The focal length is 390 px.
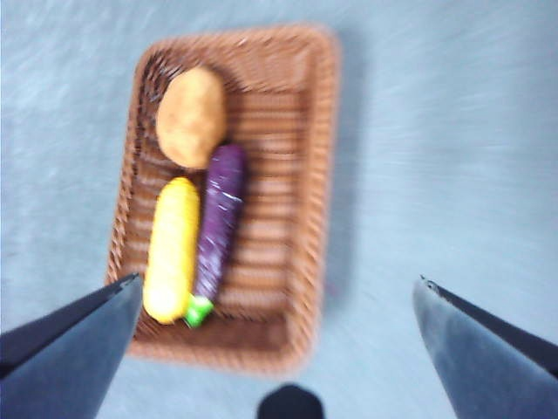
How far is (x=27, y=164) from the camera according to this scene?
1.540ft

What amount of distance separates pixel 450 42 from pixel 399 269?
0.727 feet

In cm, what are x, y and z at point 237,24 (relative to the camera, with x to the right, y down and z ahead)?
(-5.3, -20.0, 42.9)

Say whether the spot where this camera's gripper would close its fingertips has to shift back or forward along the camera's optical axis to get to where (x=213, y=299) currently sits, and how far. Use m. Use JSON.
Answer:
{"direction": "forward", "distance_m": 0.219}

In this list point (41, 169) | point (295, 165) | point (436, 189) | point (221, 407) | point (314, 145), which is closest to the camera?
point (221, 407)

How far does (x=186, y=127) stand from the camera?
1.148ft

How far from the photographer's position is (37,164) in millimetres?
466

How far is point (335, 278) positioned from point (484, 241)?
13.5 centimetres

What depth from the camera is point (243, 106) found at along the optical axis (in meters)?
0.404

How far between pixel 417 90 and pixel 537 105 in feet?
0.342

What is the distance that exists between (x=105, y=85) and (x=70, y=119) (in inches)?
2.30

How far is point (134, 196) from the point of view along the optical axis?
365 millimetres

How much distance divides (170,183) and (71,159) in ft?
0.538

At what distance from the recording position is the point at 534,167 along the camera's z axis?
34.5cm

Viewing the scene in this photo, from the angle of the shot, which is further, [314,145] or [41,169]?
[41,169]

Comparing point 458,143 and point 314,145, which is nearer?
point 314,145

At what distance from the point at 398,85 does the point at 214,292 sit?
0.263 m

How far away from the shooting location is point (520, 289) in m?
0.335

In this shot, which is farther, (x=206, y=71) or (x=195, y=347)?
(x=206, y=71)

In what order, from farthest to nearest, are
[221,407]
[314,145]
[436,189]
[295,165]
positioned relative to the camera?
1. [295,165]
2. [436,189]
3. [314,145]
4. [221,407]

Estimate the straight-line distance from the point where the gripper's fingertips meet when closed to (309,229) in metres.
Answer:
0.190

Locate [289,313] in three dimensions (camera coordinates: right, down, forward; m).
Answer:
(0.004, 0.099, 0.367)

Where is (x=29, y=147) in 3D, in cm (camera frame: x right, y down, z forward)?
(-30.7, -7.3, 47.3)

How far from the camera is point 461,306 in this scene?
0.283ft

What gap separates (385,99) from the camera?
0.385 metres

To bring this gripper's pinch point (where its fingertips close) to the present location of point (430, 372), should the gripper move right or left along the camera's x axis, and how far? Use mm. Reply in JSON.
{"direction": "right", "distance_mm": 21}

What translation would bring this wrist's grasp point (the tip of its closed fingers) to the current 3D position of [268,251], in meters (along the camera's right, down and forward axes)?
(-0.017, 0.016, 0.246)
